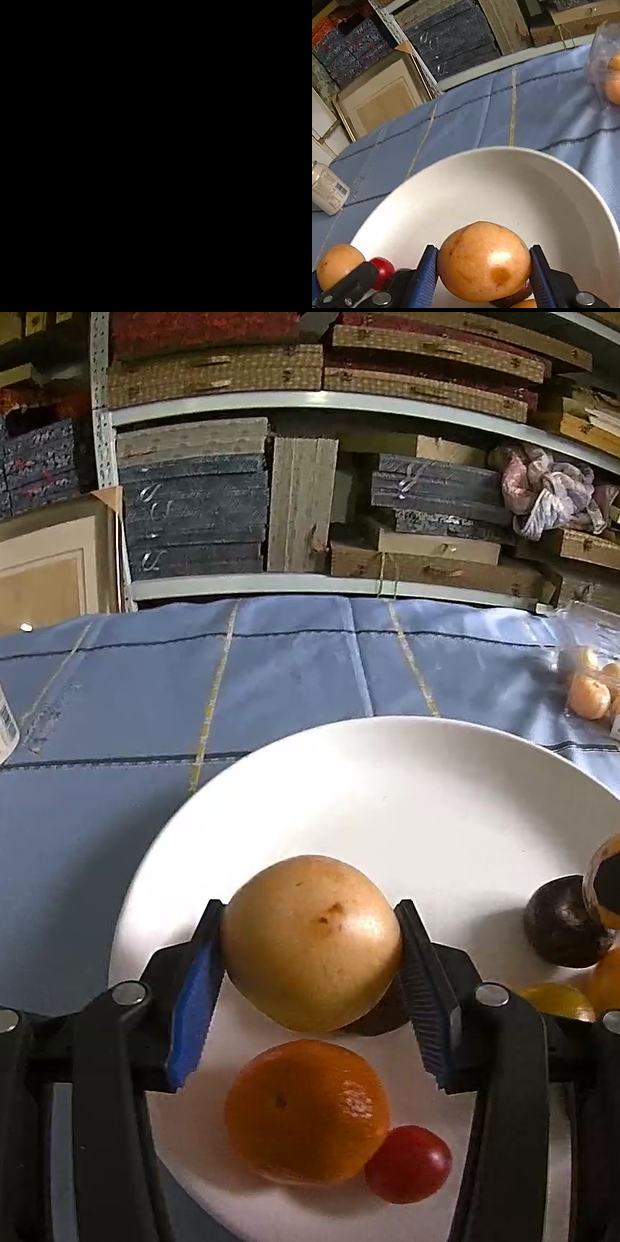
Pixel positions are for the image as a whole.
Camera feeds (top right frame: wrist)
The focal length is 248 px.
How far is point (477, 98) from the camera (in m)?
0.39
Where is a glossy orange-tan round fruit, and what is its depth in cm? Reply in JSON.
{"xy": [485, 260], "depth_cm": 10.3}
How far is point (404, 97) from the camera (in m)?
1.16
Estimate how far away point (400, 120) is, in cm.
50.0
